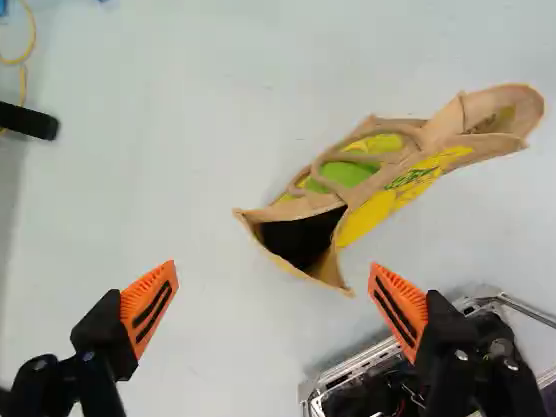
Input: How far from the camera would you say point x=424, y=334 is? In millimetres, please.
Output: 114 millimetres
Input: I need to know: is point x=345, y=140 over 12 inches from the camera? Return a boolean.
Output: true
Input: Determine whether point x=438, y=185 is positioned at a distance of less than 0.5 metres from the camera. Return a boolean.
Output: false
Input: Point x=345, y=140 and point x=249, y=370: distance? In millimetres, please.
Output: 683 millimetres
